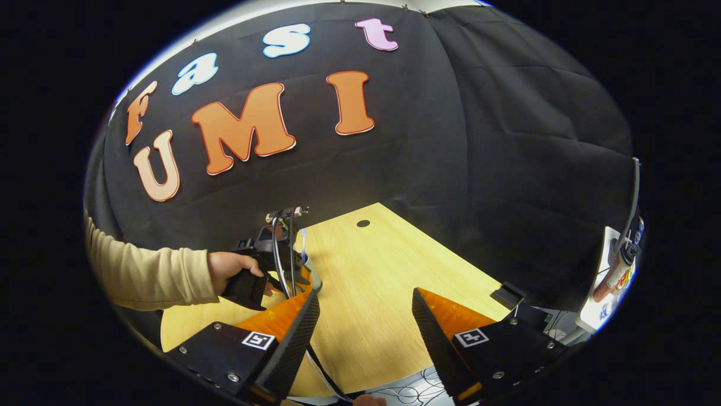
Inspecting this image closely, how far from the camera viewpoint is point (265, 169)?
0.639m

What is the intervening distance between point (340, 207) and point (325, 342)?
2.007 ft

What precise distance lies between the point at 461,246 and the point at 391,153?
83.7cm

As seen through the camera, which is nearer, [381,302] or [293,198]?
[381,302]

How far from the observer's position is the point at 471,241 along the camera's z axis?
103.0 centimetres

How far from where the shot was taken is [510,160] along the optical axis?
681 mm

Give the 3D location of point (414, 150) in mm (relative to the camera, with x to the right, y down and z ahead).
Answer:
(247, -278, 828)

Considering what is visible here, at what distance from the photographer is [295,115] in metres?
0.604

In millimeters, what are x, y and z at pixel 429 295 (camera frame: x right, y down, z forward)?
(53, 80, 125)

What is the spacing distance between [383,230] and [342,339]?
42.1 cm

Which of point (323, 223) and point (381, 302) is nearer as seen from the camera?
point (381, 302)

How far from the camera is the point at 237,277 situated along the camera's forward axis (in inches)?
8.86

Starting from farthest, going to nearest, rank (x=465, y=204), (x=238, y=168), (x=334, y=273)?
1. (x=465, y=204)
2. (x=238, y=168)
3. (x=334, y=273)

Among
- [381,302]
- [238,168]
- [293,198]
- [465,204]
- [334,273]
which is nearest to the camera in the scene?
[381,302]

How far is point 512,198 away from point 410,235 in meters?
0.643

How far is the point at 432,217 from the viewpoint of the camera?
3.389ft

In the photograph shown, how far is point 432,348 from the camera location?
7.9 cm

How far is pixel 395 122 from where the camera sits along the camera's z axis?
2.463 feet

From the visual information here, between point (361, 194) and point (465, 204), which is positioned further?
point (465, 204)

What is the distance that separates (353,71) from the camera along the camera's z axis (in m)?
0.601

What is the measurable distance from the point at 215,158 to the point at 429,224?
111.8 cm

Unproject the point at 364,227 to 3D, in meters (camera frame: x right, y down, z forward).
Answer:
(0.016, 0.098, 0.675)

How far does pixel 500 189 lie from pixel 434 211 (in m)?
0.402
